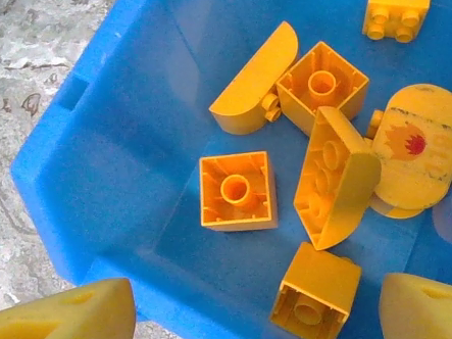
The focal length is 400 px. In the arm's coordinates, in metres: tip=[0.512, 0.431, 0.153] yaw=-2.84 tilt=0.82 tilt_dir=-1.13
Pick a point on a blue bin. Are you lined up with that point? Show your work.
Blue bin: at (105, 172)
Spot straight below the gripper: (287, 297)
Offset right in the image ≈ -0.064 m
Offset up in the image ≈ 0.046 m
Image right, in the arm's axes = (cos(yaw), sin(yaw)) = (cos(-2.84), sin(-2.84)) = (-0.955, -0.297)
Image up, in the arm's axes = (-sin(yaw), cos(yaw)) = (0.297, -0.955)
Move = offset right × image right + offset up × image up = -0.064 × (-0.955, -0.297) + 0.046 × (0.297, -0.955) = (0.075, -0.025) m
Target = tip + move = (0.512, 0.431) + (0.075, -0.025) = (0.587, 0.406) m
Distance to move = √(0.075² + (-0.025)²) = 0.079 m
Lined up (within 0.02 m)? 0.079 ≥ 0.02, so no
